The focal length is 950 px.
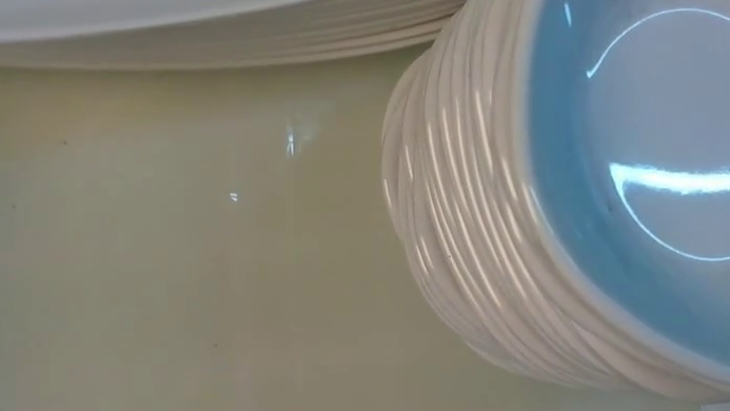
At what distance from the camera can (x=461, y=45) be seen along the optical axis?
24.3 centimetres

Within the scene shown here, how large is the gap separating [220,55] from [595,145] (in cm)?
11.5

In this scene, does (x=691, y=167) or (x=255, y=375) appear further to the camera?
(x=255, y=375)

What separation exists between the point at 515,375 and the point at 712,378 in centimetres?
14.7

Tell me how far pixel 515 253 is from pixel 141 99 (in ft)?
0.516

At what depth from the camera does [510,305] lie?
22.6cm

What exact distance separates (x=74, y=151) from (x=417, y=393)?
0.448 feet

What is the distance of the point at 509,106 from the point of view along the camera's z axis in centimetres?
20.1

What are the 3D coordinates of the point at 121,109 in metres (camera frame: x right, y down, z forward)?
(-0.077, -0.031, 0.318)

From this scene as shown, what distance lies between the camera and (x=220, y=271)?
32.0cm

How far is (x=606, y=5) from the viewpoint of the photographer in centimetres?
22.1

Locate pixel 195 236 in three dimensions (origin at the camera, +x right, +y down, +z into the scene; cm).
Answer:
(-5.4, 1.0, 32.0)

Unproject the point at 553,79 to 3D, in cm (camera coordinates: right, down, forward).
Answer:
(4.2, -2.8, 20.9)

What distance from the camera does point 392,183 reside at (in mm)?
302

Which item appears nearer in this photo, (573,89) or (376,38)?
(573,89)

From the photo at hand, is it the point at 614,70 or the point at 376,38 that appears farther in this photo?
the point at 376,38

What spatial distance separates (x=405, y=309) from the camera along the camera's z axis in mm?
332

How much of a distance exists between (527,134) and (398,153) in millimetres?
104

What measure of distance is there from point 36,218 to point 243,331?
72 mm

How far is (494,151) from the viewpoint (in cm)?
21.2

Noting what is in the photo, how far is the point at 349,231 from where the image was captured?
33.0 cm
